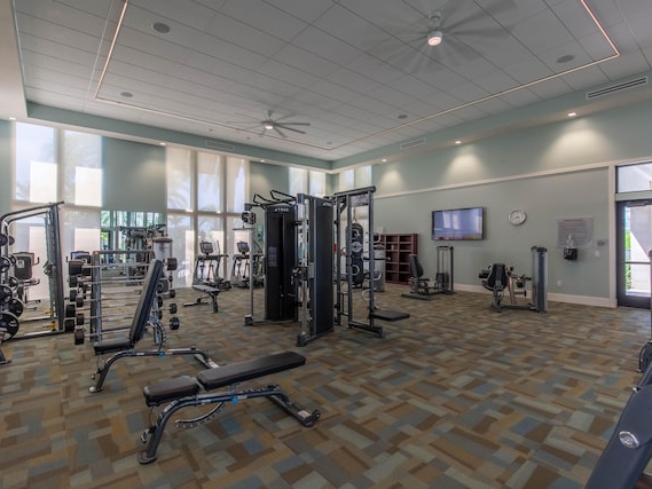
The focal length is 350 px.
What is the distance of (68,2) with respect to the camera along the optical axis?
408 centimetres

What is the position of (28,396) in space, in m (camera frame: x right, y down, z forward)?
(-2.53, 1.29, 2.87)

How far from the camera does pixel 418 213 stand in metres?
10.3

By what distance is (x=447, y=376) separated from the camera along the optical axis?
3379mm

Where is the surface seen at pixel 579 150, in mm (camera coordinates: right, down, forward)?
(5229, -1945, 7302)

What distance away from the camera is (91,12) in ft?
14.0

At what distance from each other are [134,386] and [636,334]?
6.23 m

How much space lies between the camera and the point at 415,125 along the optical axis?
8.65m

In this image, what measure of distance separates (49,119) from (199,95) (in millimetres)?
3443

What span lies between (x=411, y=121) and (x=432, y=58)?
9.62ft

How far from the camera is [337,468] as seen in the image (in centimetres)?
201

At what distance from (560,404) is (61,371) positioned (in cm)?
460

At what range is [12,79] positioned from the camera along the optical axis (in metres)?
5.42

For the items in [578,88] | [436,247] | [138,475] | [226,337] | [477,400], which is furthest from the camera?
[436,247]

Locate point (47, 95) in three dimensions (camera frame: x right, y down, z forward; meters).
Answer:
(-5.50, -2.94, 6.69)

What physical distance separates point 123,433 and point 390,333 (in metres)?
3.46

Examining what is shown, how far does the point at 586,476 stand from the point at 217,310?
5.61 meters

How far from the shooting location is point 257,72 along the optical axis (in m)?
5.90

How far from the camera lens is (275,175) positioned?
11.6 meters

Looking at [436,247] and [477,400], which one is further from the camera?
[436,247]

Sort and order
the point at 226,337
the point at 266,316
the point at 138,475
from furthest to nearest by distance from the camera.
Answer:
the point at 266,316
the point at 226,337
the point at 138,475

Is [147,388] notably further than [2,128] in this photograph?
No
